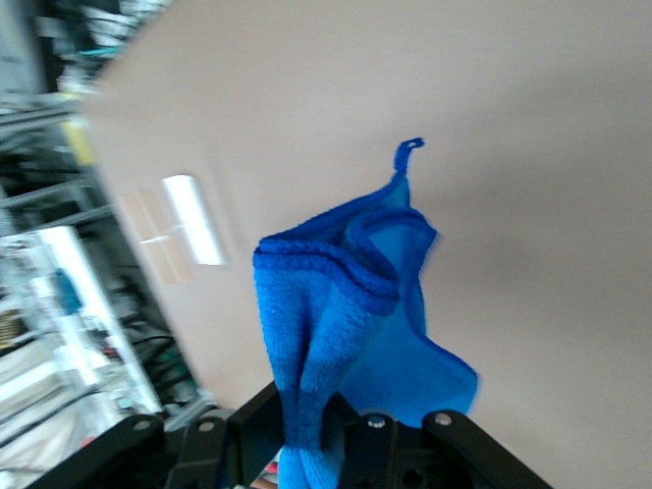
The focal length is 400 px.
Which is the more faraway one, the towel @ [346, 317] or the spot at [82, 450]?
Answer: The towel @ [346, 317].
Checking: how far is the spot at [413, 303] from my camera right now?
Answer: 16.1 cm.
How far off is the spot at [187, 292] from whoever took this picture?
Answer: 119.0 cm.
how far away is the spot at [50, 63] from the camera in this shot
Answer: 101.7 cm.
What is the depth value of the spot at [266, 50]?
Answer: 59.5 cm.
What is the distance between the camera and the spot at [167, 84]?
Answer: 81.3 cm.
